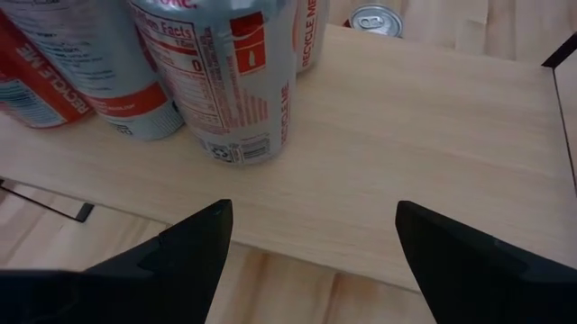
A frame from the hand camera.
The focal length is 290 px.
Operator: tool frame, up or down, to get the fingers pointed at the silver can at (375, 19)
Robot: Shift up.
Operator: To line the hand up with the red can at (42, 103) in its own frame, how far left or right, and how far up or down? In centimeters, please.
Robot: The gripper should go 15 cm left and 3 cm up.
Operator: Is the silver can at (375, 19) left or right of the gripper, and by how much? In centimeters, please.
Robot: Approximately 7 cm right.
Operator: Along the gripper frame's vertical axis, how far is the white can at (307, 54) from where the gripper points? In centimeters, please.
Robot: Move the gripper 6 cm up.
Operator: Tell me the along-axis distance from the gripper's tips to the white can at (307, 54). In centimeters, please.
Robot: The white can at (307, 54) is 12 cm ahead.
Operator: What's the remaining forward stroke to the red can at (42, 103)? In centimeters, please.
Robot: The red can at (42, 103) is 7 cm ahead.
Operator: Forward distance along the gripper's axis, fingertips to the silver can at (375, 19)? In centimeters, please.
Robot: That'd be 23 cm.
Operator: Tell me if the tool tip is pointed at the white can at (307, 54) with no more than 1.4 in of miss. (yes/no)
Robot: No
